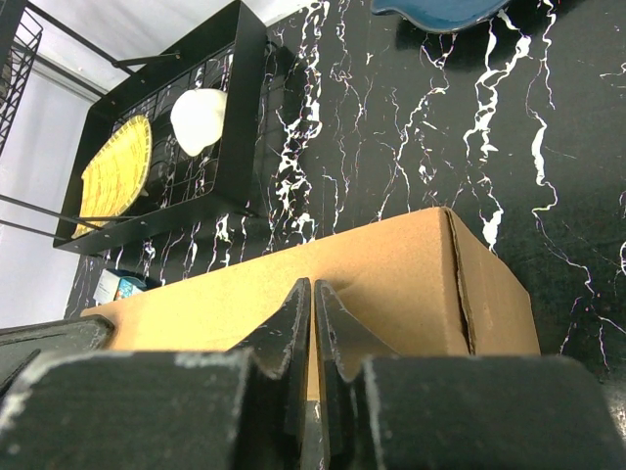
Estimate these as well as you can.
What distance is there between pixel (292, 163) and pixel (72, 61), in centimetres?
~54.2 cm

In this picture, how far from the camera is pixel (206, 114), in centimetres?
~49.6 cm

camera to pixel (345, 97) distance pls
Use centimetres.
~42.7 cm

